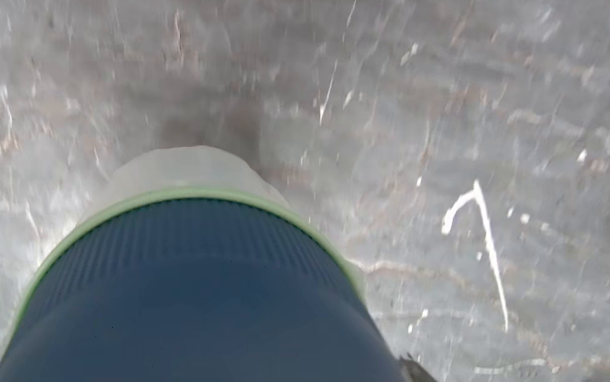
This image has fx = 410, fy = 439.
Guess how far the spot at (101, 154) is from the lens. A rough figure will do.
Around 0.17 metres.
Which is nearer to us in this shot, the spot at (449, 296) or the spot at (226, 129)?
The spot at (226, 129).
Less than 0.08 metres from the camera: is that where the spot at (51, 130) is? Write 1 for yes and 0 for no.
0
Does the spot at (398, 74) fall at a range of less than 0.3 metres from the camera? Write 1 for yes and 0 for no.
1
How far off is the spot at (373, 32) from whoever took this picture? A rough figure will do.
Around 0.19 metres.
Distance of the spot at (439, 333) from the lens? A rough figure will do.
Around 0.22 metres.
